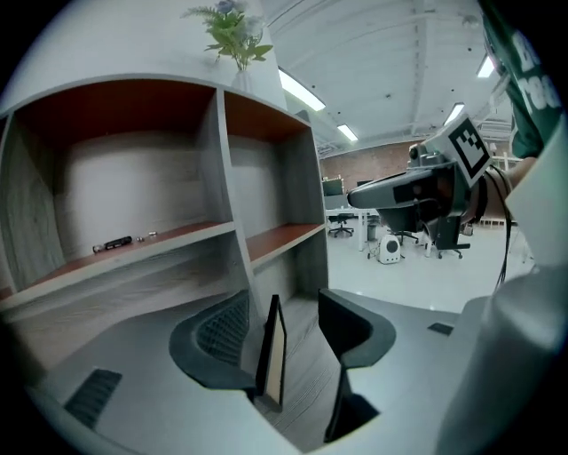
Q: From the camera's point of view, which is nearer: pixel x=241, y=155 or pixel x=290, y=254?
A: Pixel x=241, y=155
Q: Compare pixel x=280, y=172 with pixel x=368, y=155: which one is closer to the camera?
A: Pixel x=280, y=172
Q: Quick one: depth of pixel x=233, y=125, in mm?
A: Around 236mm
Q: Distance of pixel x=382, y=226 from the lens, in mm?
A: Around 3653mm
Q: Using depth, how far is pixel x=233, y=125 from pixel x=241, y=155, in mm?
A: Around 98mm
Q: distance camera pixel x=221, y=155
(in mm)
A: Around 156mm
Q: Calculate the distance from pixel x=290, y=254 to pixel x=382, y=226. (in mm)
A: Around 4376mm
